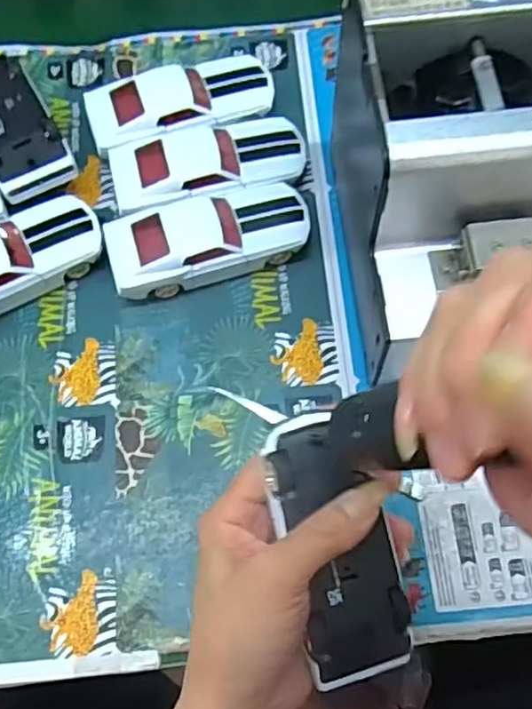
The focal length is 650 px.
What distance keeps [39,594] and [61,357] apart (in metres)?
0.145

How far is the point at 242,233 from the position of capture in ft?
1.380

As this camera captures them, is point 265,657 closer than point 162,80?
Yes

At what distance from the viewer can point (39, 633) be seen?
35.3 cm

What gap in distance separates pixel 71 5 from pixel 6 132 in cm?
20.5

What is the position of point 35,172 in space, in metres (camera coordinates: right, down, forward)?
(-0.151, -0.118, 0.433)

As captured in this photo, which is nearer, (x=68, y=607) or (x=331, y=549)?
(x=331, y=549)

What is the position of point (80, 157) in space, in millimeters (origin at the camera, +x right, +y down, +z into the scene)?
(-133, -140, 475)

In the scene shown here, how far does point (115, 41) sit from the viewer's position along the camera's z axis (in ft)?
1.699

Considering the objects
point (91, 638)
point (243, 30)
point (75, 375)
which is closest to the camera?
point (91, 638)

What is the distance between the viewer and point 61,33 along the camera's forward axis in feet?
1.922

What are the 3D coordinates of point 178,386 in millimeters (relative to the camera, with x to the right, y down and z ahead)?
(-55, 21, 408)

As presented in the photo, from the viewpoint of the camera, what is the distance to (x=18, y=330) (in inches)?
16.76

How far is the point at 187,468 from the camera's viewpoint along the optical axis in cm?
38.6

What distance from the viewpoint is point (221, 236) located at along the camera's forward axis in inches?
16.21

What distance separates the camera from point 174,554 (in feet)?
1.208

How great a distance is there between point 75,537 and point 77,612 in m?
0.042

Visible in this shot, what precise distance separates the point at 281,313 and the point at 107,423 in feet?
0.427

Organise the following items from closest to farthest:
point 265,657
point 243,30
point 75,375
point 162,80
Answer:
point 265,657, point 75,375, point 162,80, point 243,30

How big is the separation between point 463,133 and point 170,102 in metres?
0.230

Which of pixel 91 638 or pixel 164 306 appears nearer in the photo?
pixel 91 638

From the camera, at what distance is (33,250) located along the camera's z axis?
16.57 inches

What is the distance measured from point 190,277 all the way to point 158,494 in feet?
0.452
